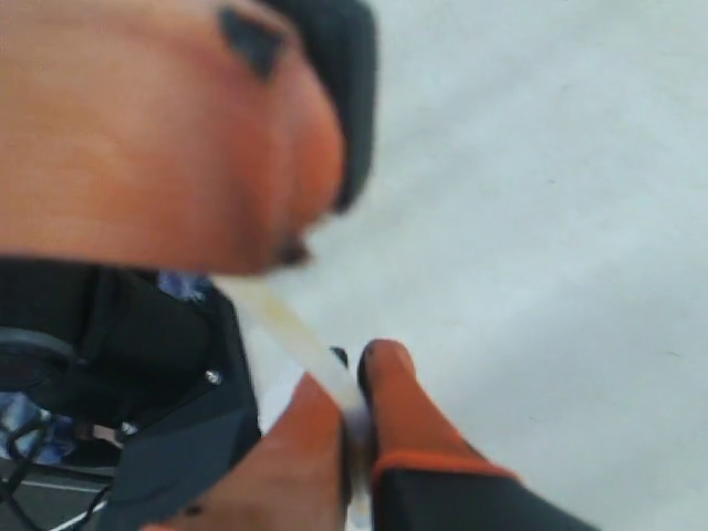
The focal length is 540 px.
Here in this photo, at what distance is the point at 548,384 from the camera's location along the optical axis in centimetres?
29.1

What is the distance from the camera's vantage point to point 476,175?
375 millimetres

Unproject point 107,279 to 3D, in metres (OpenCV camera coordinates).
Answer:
(-0.147, 0.022, 0.331)

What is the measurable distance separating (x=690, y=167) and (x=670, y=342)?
0.348ft

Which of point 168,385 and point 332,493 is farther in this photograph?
point 168,385

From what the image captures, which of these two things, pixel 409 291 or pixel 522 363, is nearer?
pixel 522 363

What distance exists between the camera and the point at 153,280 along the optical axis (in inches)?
16.42

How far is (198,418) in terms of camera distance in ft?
1.182

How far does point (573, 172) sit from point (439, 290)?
11.2cm

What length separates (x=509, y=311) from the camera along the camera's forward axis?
31.9cm

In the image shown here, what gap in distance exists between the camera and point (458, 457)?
0.250 feet

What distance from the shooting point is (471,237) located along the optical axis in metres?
0.353

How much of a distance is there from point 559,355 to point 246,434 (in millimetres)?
200

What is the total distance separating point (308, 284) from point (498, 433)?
16.6 centimetres

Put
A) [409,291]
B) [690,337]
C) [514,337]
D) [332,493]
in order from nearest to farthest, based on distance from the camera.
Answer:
1. [332,493]
2. [690,337]
3. [514,337]
4. [409,291]

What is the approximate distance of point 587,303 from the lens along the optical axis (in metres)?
0.303

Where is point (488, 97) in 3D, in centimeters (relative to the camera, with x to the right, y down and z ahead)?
(10.1, -10.6, 40.3)
